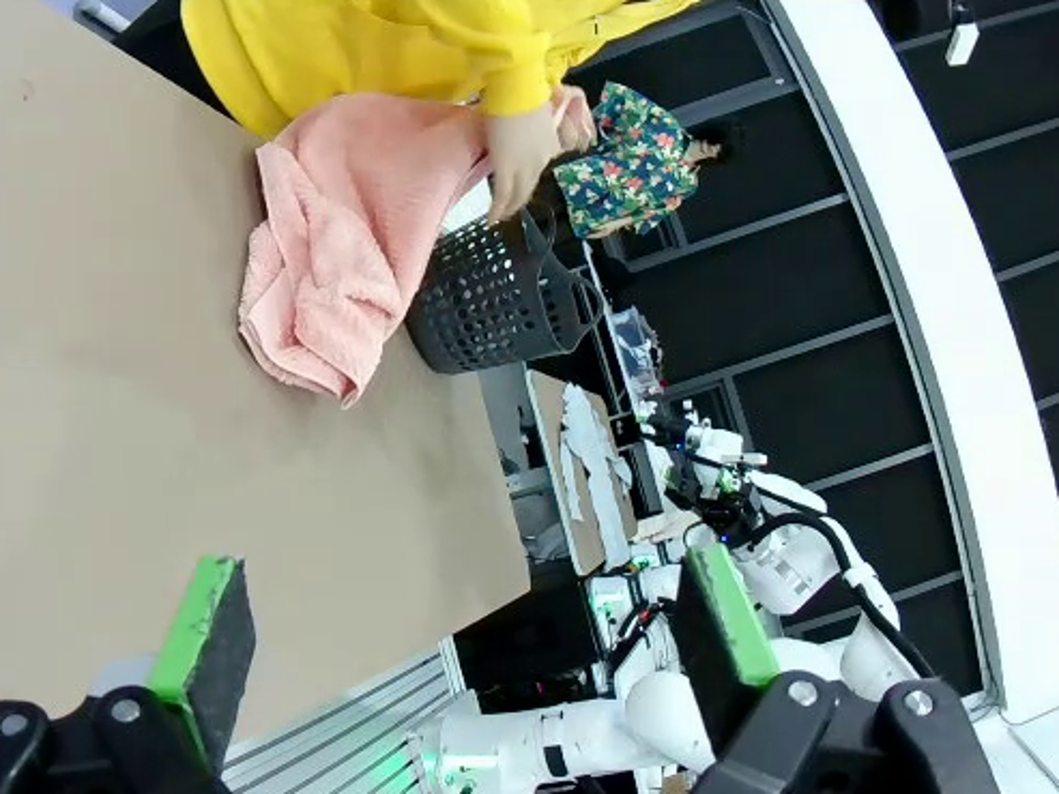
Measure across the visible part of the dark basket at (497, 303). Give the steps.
True size ≈ 20.2 cm
Edges: (487, 223), (514, 362)
Size in the image = √((514 − 487)² + (362 − 223)²) = 142 px
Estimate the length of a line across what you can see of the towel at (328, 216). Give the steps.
True size ≈ 20.0 cm
Edges: (260, 178), (423, 270)
Size in the image = √((423 − 260)² + (270 − 178)²) = 187 px
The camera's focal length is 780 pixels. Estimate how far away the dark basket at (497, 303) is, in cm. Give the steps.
Distance = focal length × true size / size in the image = 780 × 20.2 / 142 = 111.0 cm
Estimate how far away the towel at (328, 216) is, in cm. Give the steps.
Distance = focal length × true size / size in the image = 780 × 20.0 / 187 = 83.4 cm
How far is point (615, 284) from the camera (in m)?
4.901
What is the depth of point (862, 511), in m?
4.185
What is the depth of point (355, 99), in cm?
83.8
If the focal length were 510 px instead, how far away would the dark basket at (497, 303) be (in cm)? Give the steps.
Distance = focal length × true size / size in the image = 510 × 20.2 / 142 = 72.5 cm
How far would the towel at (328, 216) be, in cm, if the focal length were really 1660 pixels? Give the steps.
Distance = focal length × true size / size in the image = 1660 × 20.0 / 187 = 177.5 cm
